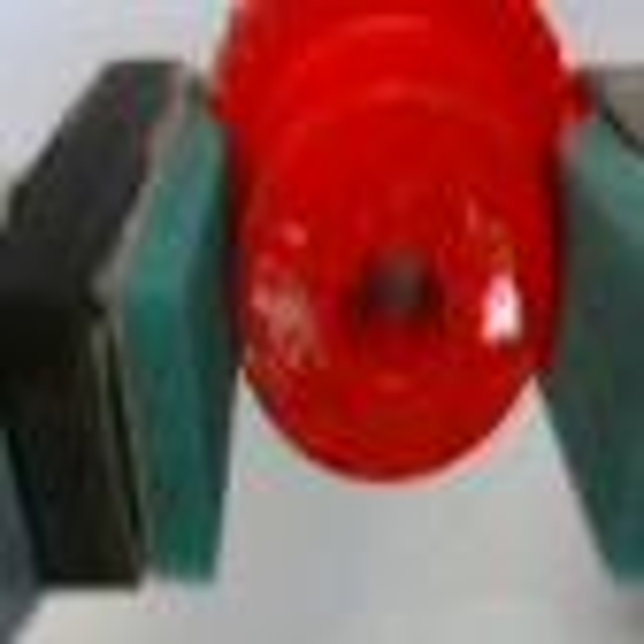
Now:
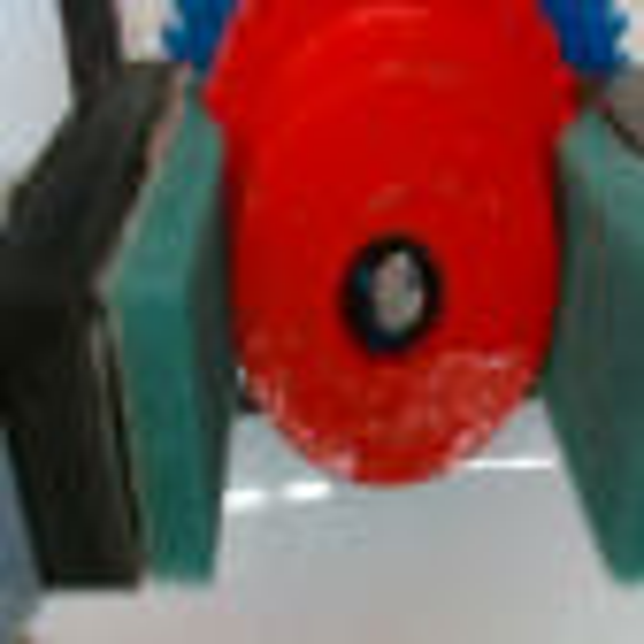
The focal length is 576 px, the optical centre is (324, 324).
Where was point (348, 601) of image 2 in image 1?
out of view
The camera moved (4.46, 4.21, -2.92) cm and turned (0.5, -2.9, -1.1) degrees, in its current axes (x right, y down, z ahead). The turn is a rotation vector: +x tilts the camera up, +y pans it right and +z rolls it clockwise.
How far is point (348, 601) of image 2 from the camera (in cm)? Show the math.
Match in image 1: out of view, so can't triangulate
Depth by eye ≈ 36.5 cm
